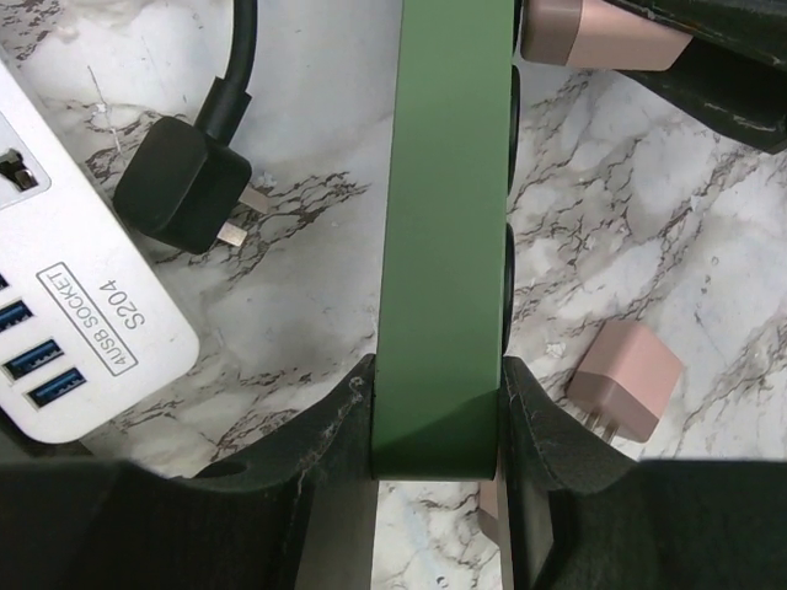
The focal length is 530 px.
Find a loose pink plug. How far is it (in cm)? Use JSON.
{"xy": [625, 379], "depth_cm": 24.1}
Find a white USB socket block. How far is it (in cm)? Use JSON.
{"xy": [30, 234], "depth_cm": 13.9}
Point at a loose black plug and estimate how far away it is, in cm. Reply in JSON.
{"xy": [183, 184], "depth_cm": 15.3}
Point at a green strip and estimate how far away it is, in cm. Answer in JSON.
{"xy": [448, 221], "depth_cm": 12.7}
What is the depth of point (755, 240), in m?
0.32
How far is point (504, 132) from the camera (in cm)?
13.2
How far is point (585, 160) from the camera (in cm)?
26.1
